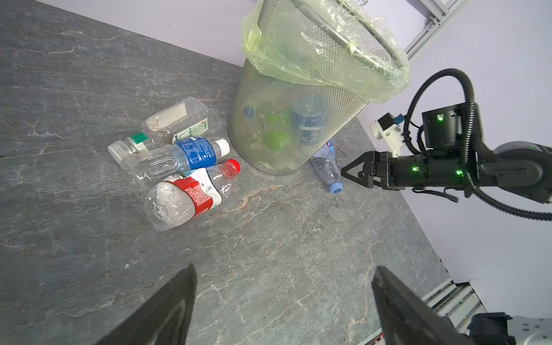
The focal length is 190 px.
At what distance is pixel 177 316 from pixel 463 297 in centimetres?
80.6

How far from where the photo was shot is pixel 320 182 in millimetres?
517

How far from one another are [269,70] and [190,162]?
0.178 m

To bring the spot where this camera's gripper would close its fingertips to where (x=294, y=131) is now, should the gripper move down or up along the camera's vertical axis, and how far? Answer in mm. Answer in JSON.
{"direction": "up", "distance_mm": 114}

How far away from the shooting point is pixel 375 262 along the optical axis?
46.2 centimetres

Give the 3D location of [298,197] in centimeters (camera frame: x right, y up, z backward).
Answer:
(4.4, -6.0, -45.2)

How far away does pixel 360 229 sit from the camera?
49.7cm

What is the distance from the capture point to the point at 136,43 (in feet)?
1.508

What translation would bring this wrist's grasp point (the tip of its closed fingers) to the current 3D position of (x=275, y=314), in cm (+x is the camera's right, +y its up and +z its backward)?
(-0.6, -16.1, -21.0)

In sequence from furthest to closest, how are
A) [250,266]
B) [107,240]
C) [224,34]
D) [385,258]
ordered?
[224,34]
[385,258]
[250,266]
[107,240]

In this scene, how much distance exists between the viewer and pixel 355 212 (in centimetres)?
52.3

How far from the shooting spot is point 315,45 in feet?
0.766

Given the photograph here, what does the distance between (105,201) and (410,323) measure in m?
0.359

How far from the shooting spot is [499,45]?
562mm

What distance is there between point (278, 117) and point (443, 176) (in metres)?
0.283

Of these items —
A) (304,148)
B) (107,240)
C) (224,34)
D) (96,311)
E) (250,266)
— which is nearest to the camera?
(96,311)

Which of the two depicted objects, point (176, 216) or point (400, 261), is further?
point (400, 261)

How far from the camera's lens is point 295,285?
1.123 feet

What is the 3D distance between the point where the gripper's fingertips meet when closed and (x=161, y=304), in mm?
49

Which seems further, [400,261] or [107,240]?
[400,261]

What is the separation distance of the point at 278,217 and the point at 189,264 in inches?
6.95

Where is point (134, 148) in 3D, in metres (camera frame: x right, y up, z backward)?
(-0.221, 0.031, -0.296)

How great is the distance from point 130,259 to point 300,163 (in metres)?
0.332

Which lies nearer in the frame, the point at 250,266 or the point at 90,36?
the point at 250,266

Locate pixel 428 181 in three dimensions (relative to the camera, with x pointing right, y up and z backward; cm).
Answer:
(25.5, -1.9, -33.2)

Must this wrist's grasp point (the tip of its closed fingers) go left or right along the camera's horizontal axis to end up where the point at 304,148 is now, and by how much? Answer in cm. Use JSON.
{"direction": "right", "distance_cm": 5.1}

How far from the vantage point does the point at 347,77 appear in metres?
0.246
